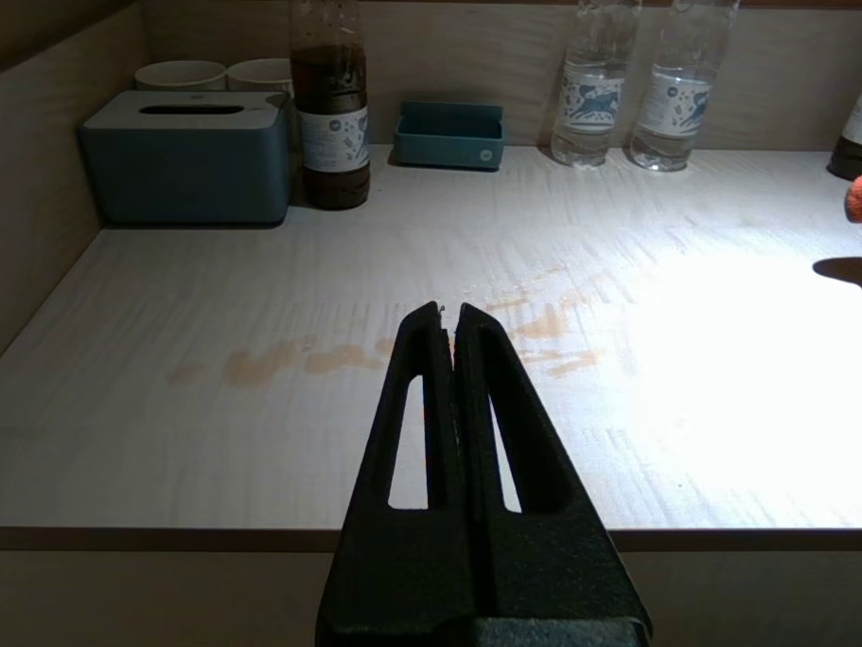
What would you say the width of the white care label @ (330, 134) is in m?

0.057 m.

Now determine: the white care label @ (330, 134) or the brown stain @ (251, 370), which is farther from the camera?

The white care label.

